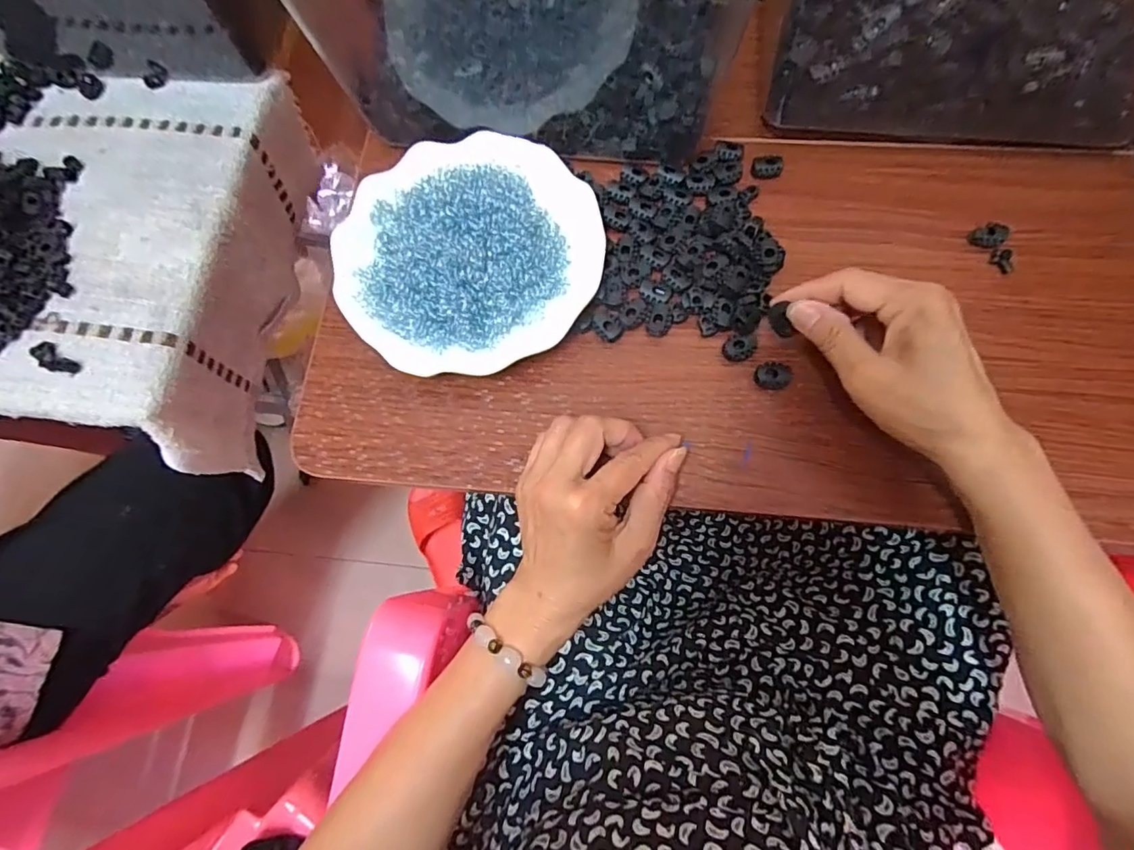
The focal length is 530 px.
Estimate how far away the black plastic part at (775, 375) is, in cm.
34.6
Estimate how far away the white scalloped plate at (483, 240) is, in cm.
36.5
